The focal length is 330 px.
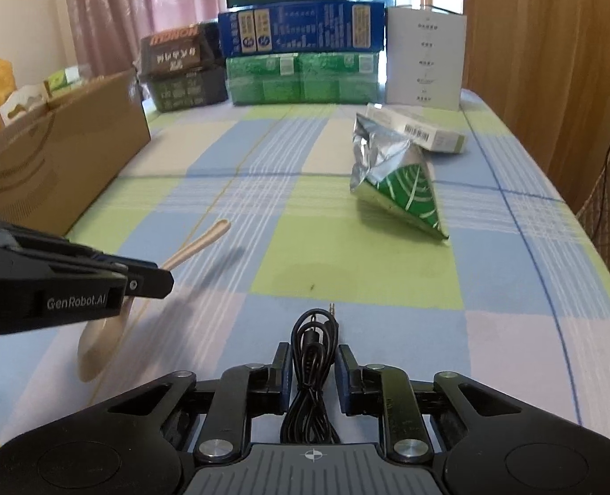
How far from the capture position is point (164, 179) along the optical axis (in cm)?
37.2

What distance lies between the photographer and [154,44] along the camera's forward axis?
1.601 feet

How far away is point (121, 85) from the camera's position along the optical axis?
1.233 feet

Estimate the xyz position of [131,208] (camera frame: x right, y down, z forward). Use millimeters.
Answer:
(-190, -45, 328)

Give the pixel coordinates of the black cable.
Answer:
(311,365)

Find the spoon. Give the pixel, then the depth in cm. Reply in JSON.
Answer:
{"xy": [198, 243], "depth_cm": 23.2}

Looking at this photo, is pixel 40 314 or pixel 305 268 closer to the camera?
pixel 40 314

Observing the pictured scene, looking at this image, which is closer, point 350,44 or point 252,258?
point 252,258

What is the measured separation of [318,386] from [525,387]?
0.413 feet

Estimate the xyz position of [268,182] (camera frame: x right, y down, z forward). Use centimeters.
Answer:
(-3.8, -6.8, 34.0)

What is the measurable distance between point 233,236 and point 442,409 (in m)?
0.227

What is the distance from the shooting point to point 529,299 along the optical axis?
197mm

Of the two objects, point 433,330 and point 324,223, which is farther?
point 324,223

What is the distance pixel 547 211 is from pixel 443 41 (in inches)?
13.07

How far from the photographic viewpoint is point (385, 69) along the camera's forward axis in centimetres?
48.8

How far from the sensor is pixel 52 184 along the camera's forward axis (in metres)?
0.274

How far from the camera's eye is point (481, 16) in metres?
0.499

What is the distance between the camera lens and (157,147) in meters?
0.457

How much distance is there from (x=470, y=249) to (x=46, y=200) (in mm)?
404
